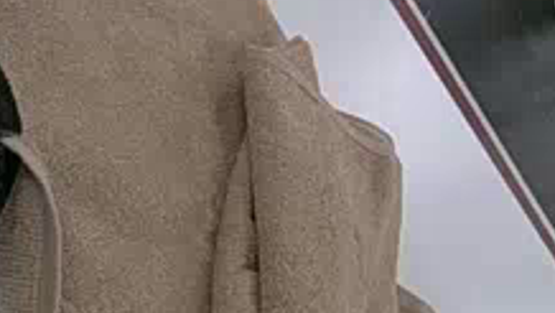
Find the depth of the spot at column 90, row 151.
261 millimetres
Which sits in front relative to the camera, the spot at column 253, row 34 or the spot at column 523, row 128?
The spot at column 253, row 34
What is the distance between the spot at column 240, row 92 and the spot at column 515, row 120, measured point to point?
3642 millimetres
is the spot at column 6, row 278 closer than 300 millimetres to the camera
Yes
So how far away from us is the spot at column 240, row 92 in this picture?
357 millimetres
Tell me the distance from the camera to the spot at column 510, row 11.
4589 millimetres
